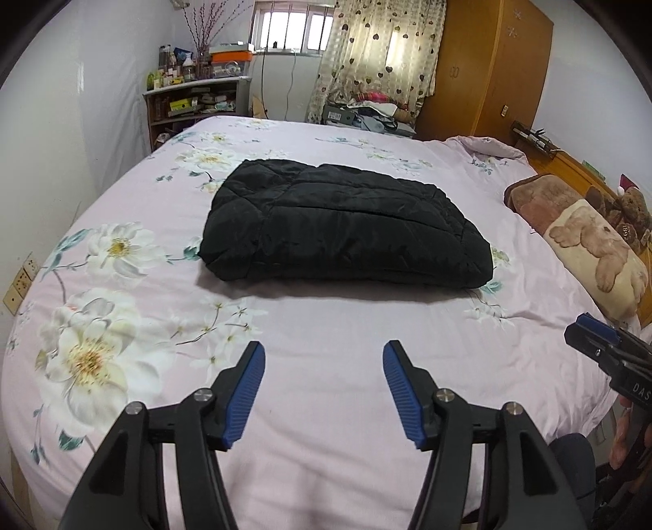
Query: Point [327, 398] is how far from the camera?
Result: 24.4 centimeters.
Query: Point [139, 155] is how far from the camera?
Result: 119.1 centimeters.
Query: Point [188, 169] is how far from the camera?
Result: 50.6 centimeters.
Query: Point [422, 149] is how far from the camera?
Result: 104.4 centimeters.
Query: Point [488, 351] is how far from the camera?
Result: 31.5 centimeters.
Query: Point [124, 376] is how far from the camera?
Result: 19.5 centimeters.
